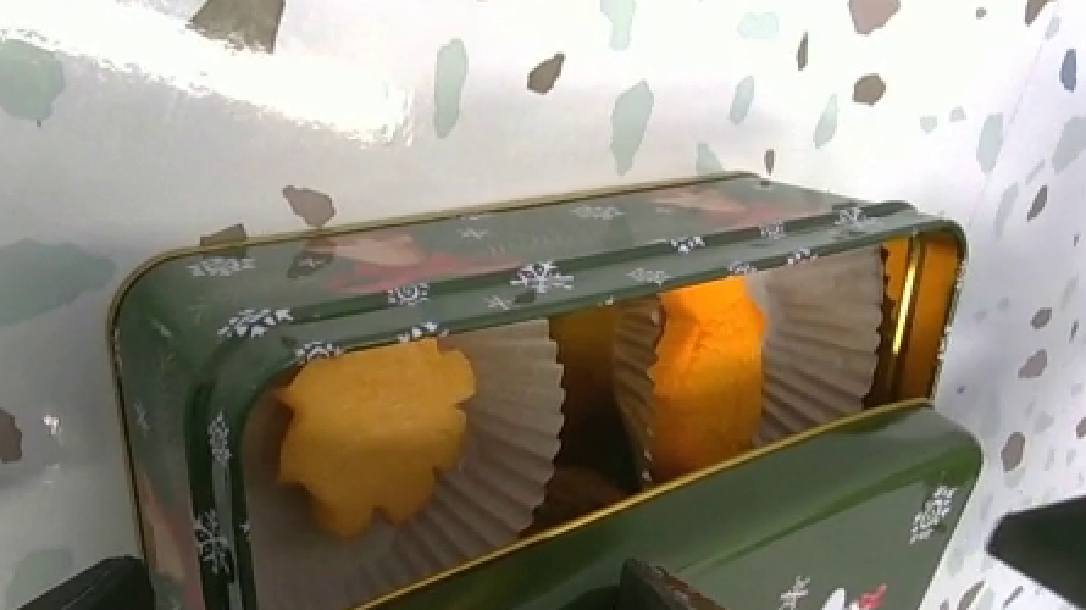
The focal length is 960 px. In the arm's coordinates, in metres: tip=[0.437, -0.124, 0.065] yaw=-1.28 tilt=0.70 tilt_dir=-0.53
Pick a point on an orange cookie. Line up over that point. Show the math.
Orange cookie: at (377, 430)
Going straight down, the gripper lands at: (380, 577)
Gap right in the picture ≈ 0.016 m
Gap up in the picture ≈ 0.011 m
Picture right, in the arm's axes = (cos(yaw), sin(yaw)) = (cos(-1.28), sin(-1.28)) = (0.287, -0.958)
Picture up, in the arm's axes = (-sin(yaw), cos(yaw)) = (0.958, 0.287)
Move = gap right · picture right + gap up · picture up = 0.016 · (0.287, -0.958) + 0.011 · (0.958, 0.287) = (0.015, -0.012) m
Target = tip + move = (0.437, -0.124) + (0.015, -0.012) = (0.452, -0.136) m
Length of the move = √(0.015² + (-0.012)²) = 0.019 m
Already lined up (within 0.02 m)? 0.019 < 0.02, so yes
